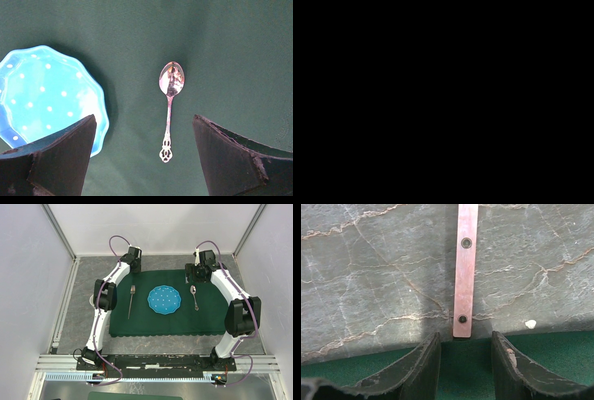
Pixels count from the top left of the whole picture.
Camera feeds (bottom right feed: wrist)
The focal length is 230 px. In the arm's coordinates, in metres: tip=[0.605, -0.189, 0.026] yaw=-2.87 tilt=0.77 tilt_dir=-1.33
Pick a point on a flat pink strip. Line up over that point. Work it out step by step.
Flat pink strip: at (466, 258)
Going straight down, the gripper lands at: (465, 337)
Gap right in the image ~ 0.001 m
Gap up in the image ~ 0.049 m
Image right, in the arm's axes = (cos(yaw), sin(yaw)) = (cos(-2.87), sin(-2.87)) = (-0.963, -0.268)
Image up, in the arm's axes = (-sin(yaw), cos(yaw)) = (0.268, -0.963)
Move = gap right * image right + gap up * image up = 0.001 * (-0.963, -0.268) + 0.049 * (0.268, -0.963) = (0.012, -0.047) m
Goal = tip + move = (0.605, -0.189) + (0.012, -0.047) = (0.617, -0.236) m
Length of the move = sqrt(0.012**2 + (-0.047)**2) = 0.049 m
Lined up to begin with (within 0.02 m)? 0.049 >= 0.02, so no
